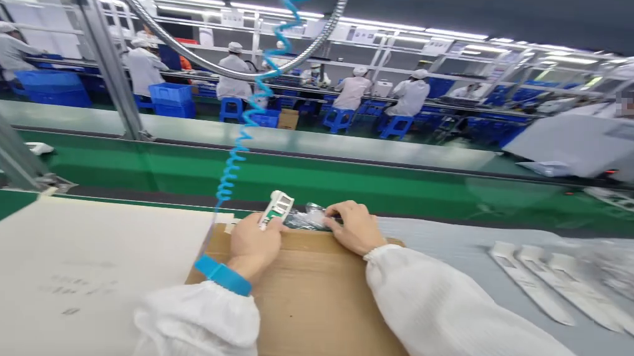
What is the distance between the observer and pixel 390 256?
0.283m

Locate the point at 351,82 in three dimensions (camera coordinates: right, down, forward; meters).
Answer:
(0.493, -1.912, 3.250)

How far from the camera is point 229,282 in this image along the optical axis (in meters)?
0.184

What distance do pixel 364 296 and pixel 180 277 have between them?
258 millimetres

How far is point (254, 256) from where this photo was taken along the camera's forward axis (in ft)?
0.694

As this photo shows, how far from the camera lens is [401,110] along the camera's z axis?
3750 mm

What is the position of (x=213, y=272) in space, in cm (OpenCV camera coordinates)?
(-11.0, 13.8, 18.7)

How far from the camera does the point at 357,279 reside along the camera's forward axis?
30.4 cm

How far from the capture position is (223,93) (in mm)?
2943

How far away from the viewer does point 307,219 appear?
39.9 cm

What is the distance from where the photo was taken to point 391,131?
3.923 meters

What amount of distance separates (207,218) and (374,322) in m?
0.315

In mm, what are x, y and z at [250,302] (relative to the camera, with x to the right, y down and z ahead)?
(-69, 175, 190)

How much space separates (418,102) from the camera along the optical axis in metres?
3.467
